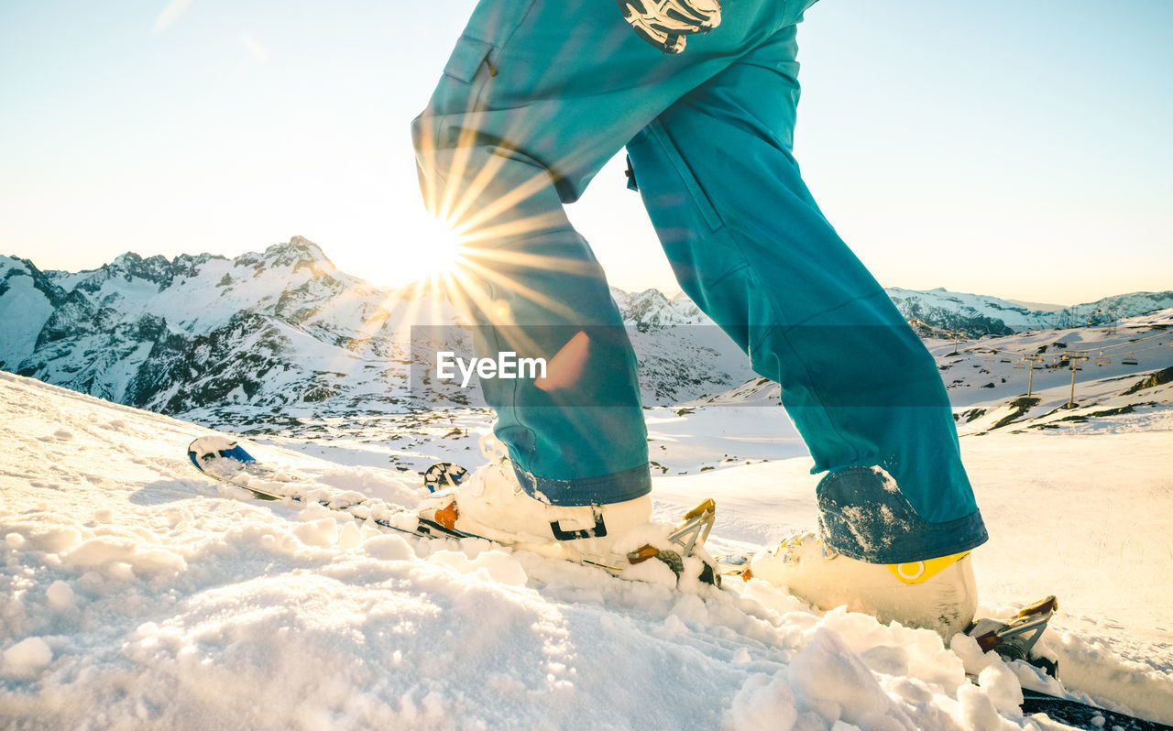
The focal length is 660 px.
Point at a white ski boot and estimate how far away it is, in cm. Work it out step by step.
Location: (871, 583)
Opposite edges: (726, 560), (975, 602)
Size in pixels = √((975 − 726)² + (602 − 560)²) = 253 px
Physical size ≈ 30.6 cm
Depth = focal length × physical size ÷ size in pixels = 660 × 30.6 ÷ 253 = 79.8 cm
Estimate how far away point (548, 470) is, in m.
0.861
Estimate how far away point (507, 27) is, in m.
0.782
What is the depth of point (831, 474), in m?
0.817
